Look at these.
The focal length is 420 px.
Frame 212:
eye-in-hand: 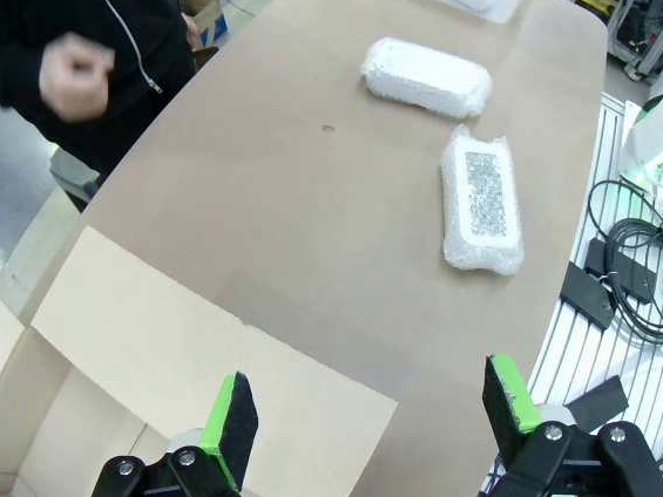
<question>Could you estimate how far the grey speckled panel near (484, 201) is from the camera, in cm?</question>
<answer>46 cm</answer>
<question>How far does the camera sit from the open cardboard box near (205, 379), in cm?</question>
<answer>33 cm</answer>
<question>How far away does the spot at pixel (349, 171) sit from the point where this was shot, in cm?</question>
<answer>53 cm</answer>
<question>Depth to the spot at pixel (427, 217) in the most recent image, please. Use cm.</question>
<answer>51 cm</answer>
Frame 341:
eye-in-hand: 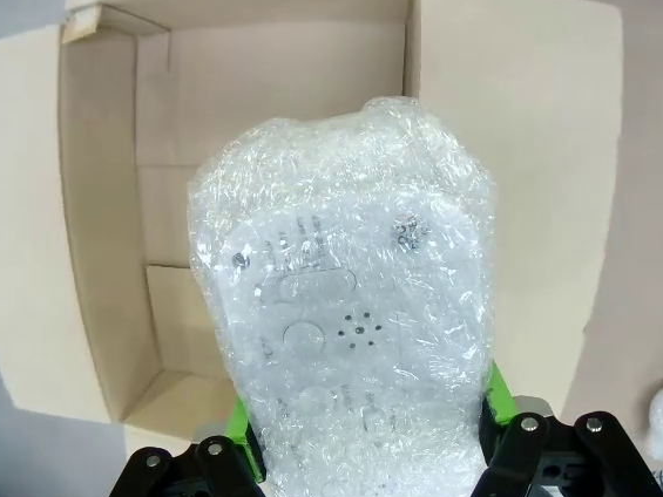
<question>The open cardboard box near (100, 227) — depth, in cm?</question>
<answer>33 cm</answer>
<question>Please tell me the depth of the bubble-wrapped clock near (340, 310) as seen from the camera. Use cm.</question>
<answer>10 cm</answer>
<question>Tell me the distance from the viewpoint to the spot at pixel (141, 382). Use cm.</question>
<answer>39 cm</answer>
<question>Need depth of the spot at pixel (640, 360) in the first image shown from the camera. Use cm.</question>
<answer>56 cm</answer>
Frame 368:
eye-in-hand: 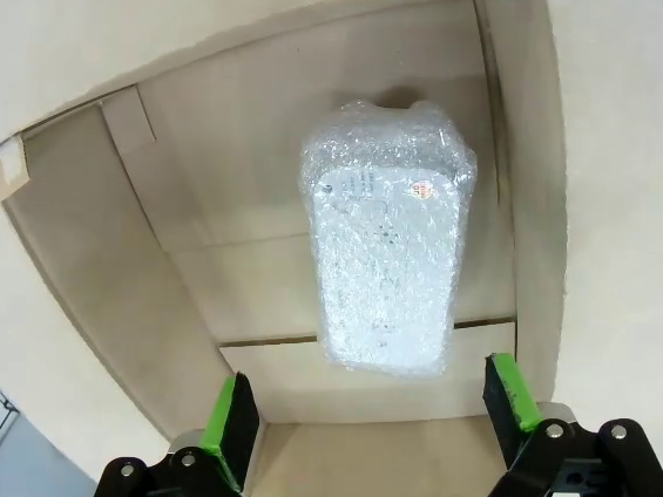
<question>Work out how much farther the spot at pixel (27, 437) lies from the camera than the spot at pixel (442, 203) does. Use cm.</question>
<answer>214 cm</answer>
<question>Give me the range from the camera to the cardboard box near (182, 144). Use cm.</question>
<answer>26 cm</answer>
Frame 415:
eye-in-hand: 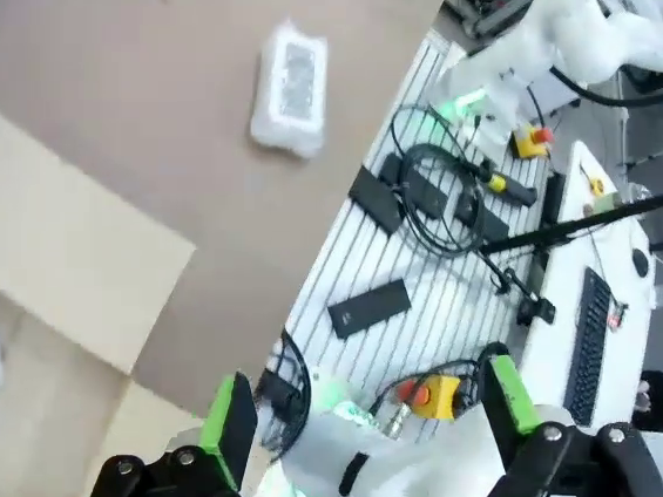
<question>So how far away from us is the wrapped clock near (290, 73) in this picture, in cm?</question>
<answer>50 cm</answer>
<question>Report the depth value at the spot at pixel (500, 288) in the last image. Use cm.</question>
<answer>87 cm</answer>
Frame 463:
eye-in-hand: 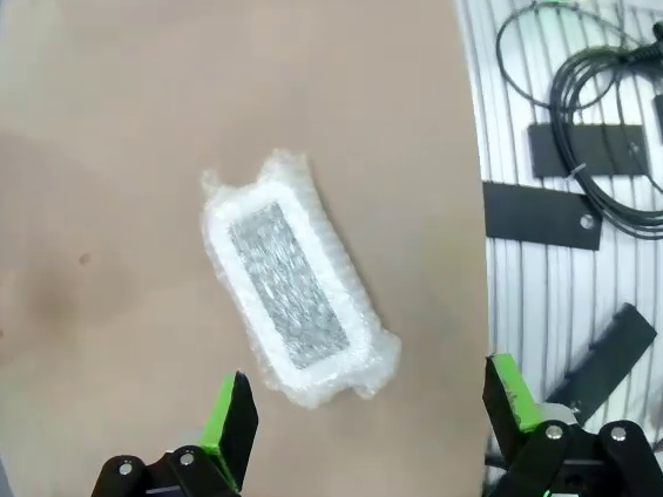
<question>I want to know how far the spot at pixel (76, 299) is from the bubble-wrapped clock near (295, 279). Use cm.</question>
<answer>24 cm</answer>
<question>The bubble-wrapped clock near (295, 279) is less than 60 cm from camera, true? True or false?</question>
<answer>True</answer>
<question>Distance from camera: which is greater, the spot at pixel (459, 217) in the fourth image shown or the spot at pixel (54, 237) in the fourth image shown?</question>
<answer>The spot at pixel (459, 217) in the fourth image shown</answer>
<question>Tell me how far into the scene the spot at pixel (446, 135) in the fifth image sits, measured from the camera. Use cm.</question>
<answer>31 cm</answer>
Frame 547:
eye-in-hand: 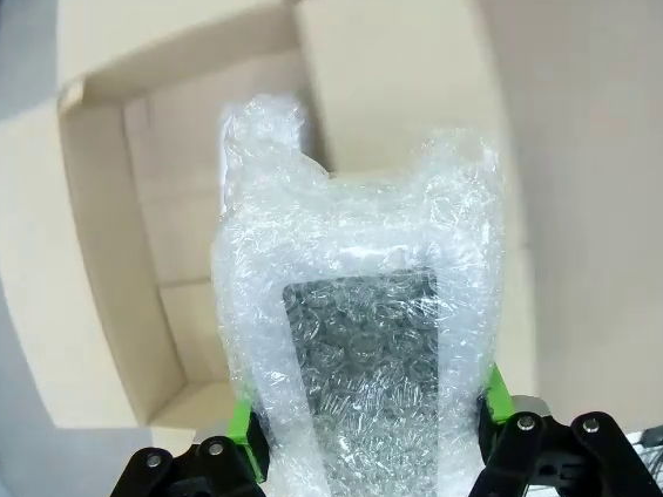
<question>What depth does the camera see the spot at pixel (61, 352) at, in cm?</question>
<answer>37 cm</answer>
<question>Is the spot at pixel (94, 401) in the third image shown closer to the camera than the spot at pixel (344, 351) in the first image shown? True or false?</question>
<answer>True</answer>
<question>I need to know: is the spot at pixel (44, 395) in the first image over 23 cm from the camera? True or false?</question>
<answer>True</answer>
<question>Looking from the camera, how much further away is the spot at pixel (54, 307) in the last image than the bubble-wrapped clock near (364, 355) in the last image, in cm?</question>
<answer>25 cm</answer>
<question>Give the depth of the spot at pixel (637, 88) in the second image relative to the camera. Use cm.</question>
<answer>28 cm</answer>
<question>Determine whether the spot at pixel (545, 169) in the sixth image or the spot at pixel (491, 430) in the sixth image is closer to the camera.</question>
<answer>The spot at pixel (491, 430) in the sixth image</answer>
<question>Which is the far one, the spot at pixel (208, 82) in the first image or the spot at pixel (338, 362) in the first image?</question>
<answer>The spot at pixel (208, 82) in the first image</answer>
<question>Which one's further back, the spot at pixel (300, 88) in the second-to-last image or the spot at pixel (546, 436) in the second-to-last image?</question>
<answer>The spot at pixel (300, 88) in the second-to-last image</answer>
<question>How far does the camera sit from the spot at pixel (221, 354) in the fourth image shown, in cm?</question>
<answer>45 cm</answer>
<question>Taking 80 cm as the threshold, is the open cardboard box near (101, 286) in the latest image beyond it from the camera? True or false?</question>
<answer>False</answer>
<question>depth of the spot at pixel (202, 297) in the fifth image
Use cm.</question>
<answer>34 cm</answer>
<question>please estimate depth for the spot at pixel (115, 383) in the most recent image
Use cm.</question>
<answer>38 cm</answer>
